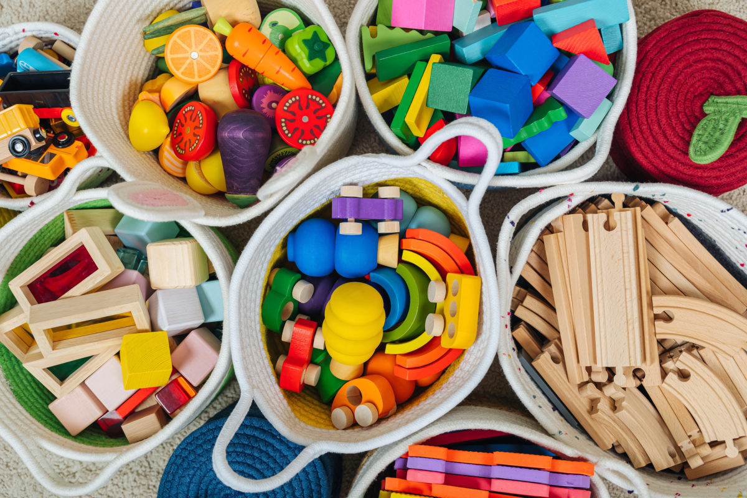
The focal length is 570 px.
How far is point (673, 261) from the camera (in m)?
0.427
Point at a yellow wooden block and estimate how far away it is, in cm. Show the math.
Position in the image: (419, 102)
Endpoints: (414, 135), (433, 53)
Apparent span = √((433 - 414)² + (135 - 53)²) = 84 px
Physical span ≈ 6.1 cm
Depth = focal length · physical span / apparent span = 570 · 6.1 / 84 = 41.4 cm
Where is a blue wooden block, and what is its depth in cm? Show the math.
Position in the image: (523, 51)
Endpoints: (490, 48), (557, 56)
Apparent span = √((557 - 490)² + (56 - 48)²) = 67 px
Physical span ≈ 4.6 cm
Depth = focal length · physical span / apparent span = 570 · 4.6 / 67 = 39.1 cm
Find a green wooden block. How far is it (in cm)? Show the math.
Position in the image: (406, 105)
Endpoints: (399, 139), (418, 61)
Apparent span = √((418 - 399)² + (139 - 61)²) = 80 px
Physical span ≈ 5.9 cm
Depth = focal length · physical span / apparent span = 570 · 5.9 / 80 = 42.0 cm
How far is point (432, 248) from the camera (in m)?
0.412
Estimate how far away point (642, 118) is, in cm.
41.1
